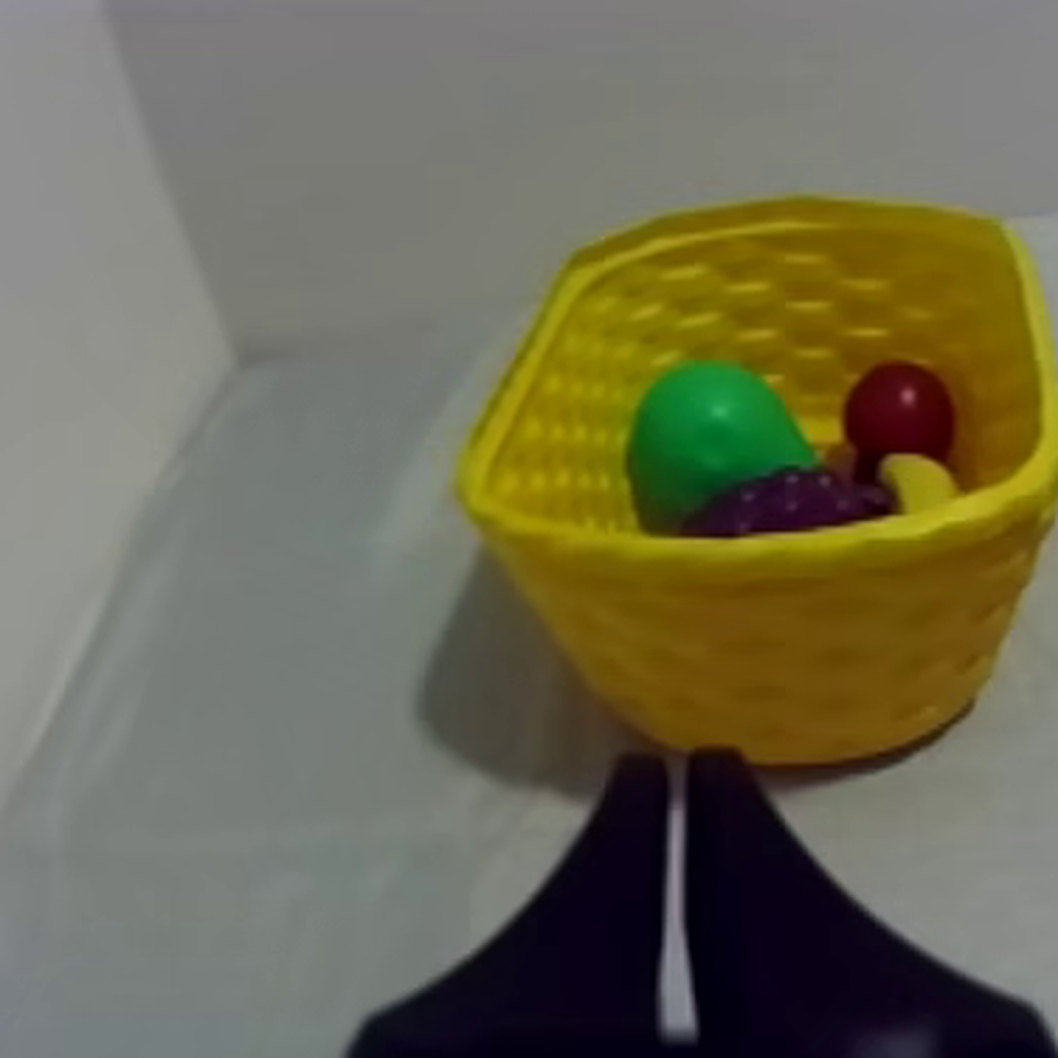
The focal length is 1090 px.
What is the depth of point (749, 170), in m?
0.646
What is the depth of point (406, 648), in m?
0.452
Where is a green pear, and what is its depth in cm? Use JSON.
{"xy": [710, 437], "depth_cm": 39.5}
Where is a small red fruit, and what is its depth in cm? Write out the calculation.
Pixel: (901, 409)
Endpoints: (845, 431), (952, 404)
Span in pixels = sqrt((952 - 845)**2 + (431 - 404)**2) = 110 px
Physical span ~ 4.7 cm
Distance = focal length * physical span / span in pixels = 1090 * 4.7 / 110 = 46.6 cm
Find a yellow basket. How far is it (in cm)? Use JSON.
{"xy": [803, 645], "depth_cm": 31.2}
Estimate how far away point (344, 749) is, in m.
0.414
